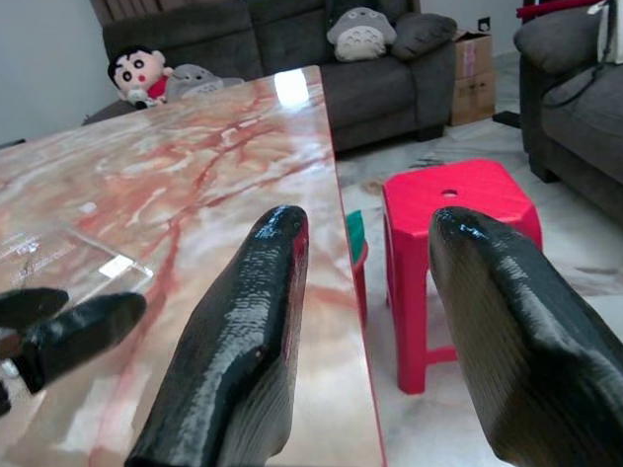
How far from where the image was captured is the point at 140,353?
23.6cm

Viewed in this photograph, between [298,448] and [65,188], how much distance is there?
1.684 ft

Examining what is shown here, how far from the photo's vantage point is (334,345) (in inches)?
8.24

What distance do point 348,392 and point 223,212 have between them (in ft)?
0.724

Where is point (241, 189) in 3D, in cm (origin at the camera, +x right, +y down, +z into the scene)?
(-7.0, -4.4, 39.4)

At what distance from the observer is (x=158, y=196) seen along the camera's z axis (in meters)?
0.428

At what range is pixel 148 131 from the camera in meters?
0.678

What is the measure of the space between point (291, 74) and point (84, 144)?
1.351 ft

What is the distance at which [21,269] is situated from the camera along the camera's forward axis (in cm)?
36.3

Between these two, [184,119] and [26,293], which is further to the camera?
[184,119]

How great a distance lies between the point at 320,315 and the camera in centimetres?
22.9

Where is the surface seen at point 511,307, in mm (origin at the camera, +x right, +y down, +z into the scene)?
(31, 11, 62)

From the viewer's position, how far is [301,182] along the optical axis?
375 mm

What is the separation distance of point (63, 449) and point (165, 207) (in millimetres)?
244

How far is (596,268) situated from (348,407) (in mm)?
1205

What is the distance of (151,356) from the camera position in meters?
0.232

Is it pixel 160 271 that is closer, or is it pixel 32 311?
pixel 32 311

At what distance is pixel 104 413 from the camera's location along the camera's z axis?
207 mm

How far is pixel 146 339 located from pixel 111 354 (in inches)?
0.87

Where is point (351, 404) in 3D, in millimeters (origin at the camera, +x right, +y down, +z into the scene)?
(18, 76, 180)

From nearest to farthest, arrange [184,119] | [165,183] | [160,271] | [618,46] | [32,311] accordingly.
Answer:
[32,311] → [160,271] → [165,183] → [184,119] → [618,46]

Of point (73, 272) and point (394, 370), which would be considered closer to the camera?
point (73, 272)

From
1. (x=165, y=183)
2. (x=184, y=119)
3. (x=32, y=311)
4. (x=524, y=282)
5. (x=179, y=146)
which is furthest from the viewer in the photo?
(x=184, y=119)
